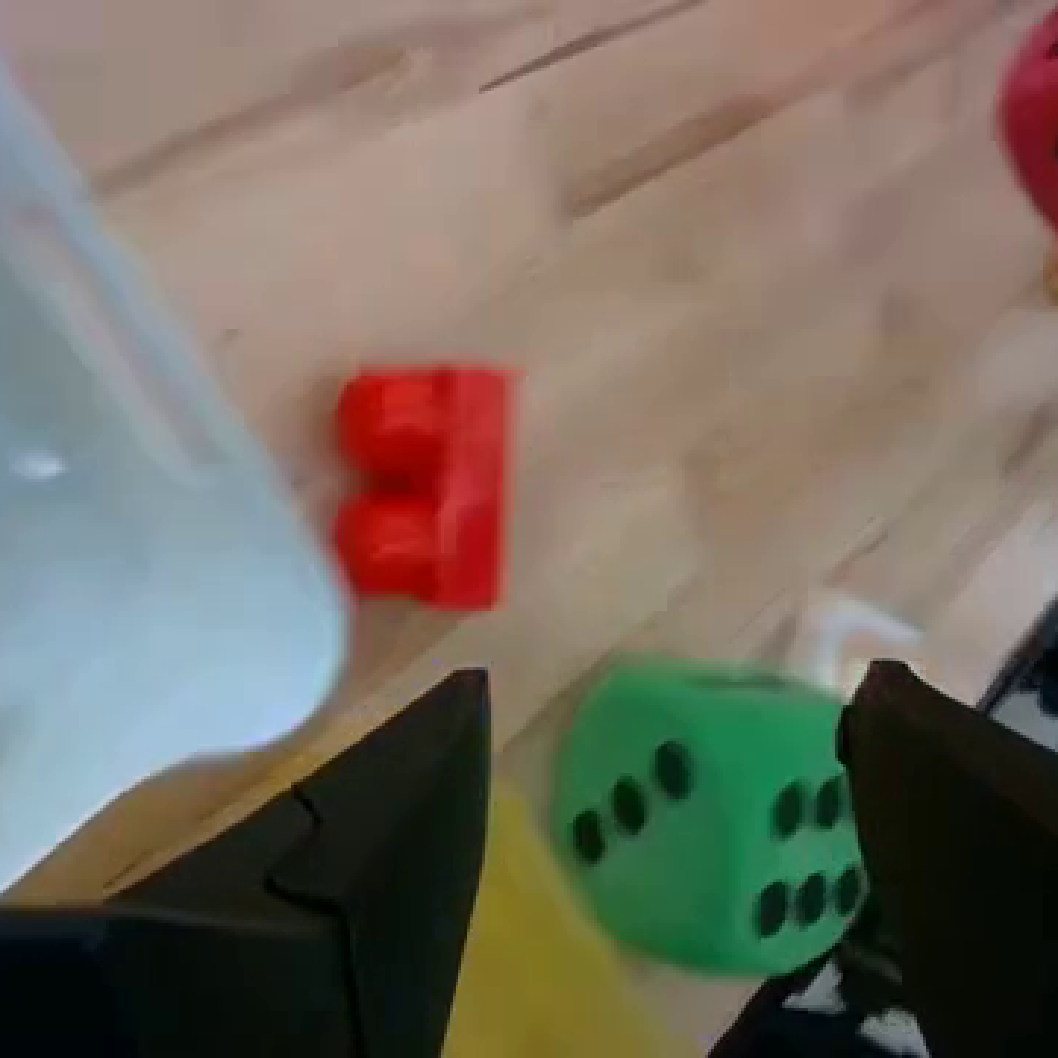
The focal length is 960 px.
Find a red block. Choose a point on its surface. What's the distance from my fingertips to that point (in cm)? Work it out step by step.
Where the fingertips would meet: pixel (669, 704), depth ≈ 11.0 cm
Red block: pixel (418, 415), depth ≈ 23.7 cm
Forward = object depth - fingertip depth = 23.7 - 11.0 = 12.7 cm
Right of the fingertips ≈ -5.1 cm
Down from the fingertips ≈ -4.9 cm
Straight-line distance = √(forward² + right² + down²) = √(12.7² + (-5.1)² + (-4.9)²) = 14.5 cm
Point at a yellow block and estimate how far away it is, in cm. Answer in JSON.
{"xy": [524, 1003], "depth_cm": 31.7}
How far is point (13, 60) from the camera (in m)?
0.194
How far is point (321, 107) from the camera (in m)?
0.238
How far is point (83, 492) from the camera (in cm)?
21.1
